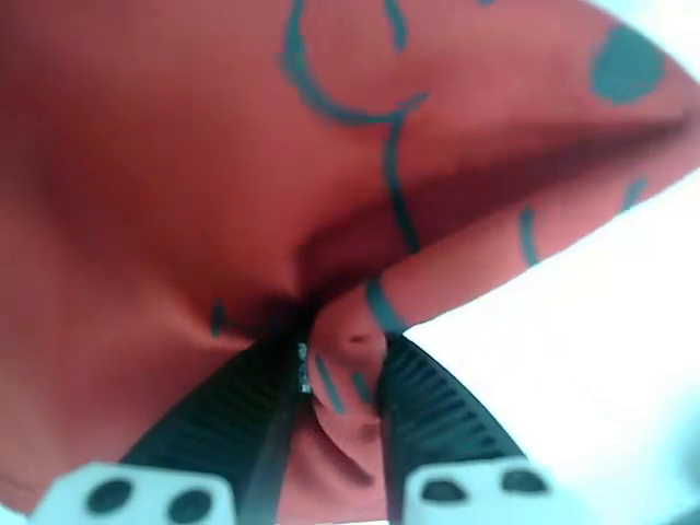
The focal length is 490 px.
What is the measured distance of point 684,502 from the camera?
0.496 ft

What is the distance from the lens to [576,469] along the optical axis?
14.7 cm

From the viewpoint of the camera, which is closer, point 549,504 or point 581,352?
point 549,504

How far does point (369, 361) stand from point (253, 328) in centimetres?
3.5

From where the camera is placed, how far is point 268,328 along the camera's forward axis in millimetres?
131

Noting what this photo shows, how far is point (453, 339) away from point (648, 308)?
0.149 ft

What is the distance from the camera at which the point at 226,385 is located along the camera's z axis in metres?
0.102

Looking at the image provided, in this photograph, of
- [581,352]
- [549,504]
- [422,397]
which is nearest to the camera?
[549,504]

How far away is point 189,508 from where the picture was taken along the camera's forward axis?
0.236ft

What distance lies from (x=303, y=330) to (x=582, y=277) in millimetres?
67

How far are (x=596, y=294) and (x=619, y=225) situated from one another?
18mm

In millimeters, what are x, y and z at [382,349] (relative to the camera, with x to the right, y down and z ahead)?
(5, 20, 116)

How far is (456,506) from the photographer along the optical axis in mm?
71

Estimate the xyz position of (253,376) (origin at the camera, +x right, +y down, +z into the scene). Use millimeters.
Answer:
(-23, 24, 105)

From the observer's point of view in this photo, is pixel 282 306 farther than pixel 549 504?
Yes

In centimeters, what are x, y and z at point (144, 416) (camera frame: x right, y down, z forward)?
(-6.3, 4.5, 14.4)

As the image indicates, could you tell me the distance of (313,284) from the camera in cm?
12.3

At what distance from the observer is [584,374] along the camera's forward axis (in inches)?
5.04

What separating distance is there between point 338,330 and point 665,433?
9.8 cm

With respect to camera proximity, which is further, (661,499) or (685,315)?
(661,499)

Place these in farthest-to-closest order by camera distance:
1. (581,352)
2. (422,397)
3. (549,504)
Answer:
(581,352)
(422,397)
(549,504)

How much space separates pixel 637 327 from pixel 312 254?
80 mm

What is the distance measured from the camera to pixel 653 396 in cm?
13.0
